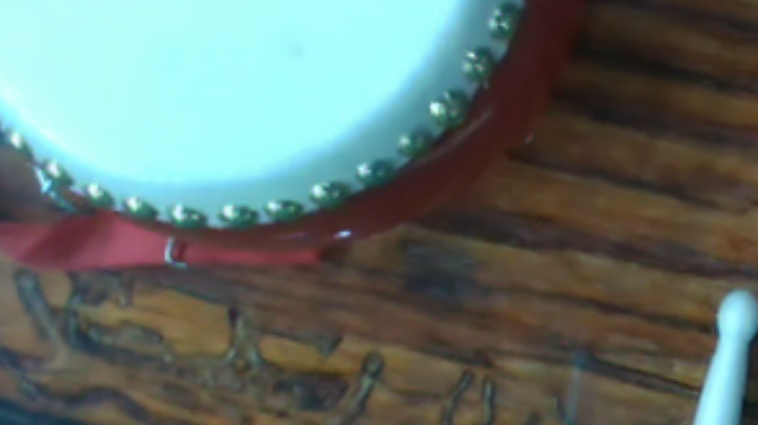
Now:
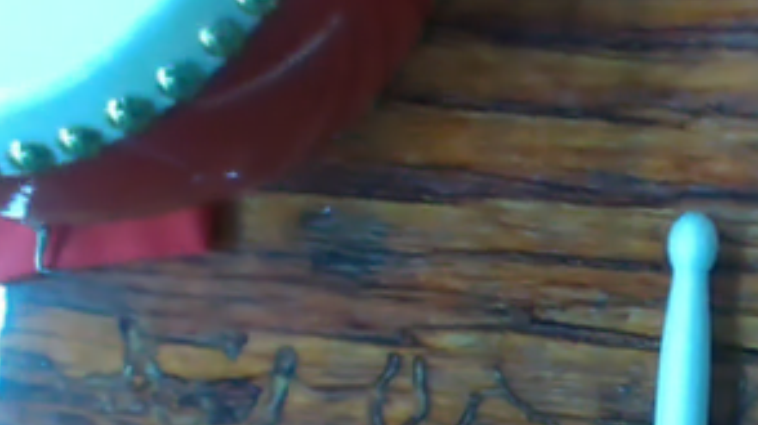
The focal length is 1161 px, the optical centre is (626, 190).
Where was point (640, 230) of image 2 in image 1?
[694, 295]
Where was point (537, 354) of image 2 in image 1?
[591, 387]
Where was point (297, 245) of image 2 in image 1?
[395, 266]
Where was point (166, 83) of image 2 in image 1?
[363, 174]
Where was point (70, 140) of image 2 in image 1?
[275, 208]
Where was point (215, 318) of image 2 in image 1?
[314, 319]
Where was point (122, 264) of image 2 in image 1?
[237, 261]
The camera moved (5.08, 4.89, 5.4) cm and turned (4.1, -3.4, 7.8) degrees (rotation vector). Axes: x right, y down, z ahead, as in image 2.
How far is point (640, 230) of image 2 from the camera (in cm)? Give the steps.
Match in image 1: (694, 295)
Lens distortion: small
With the camera's turn undone = (694, 295) rotated by (-4.1, 3.4, -7.8) degrees = (784, 365)
Disparity in x = 784 - 640 = 144 px
Pixels from centre = 784 - 626 = 158 px
Depth = (focal length × move right - pixels from centre × move ahead) / disparity = (1161 × 5.08 - 158 × 5.4) / 144 = (5897.88 - 853.2) / 144 = 5044.68 / 144 = 35.0 cm
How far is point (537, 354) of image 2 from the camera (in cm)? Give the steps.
Match in image 1: (591, 387)
Lens distortion: small
With the camera's turn undone = (591, 387) rotated by (-4.1, 3.4, -7.8) degrees = (693, 472)
Disparity in x = 693 - 537 = 156 px
Pixels from centre = 693 - 626 = 67 px
Depth = (focal length × move right - pixels from centre × move ahead) / disparity = (1161 × 5.08 - 67 × 5.4) / 156 = (5897.88 - 361.8) / 156 = 5536.08 / 156 = 35.5 cm
